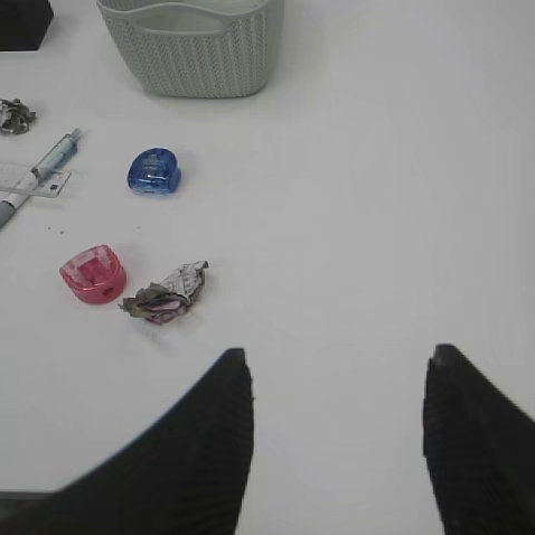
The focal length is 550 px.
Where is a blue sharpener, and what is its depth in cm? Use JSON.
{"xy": [153, 170], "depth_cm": 44.5}
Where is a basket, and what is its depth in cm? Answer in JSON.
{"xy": [194, 50], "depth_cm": 47.1}
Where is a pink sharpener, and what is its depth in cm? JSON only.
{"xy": [94, 275], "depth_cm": 38.4}
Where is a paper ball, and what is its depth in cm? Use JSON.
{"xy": [166, 297], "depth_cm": 36.8}
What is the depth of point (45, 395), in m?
0.35
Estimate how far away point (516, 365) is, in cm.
37.0
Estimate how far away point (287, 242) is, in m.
0.43
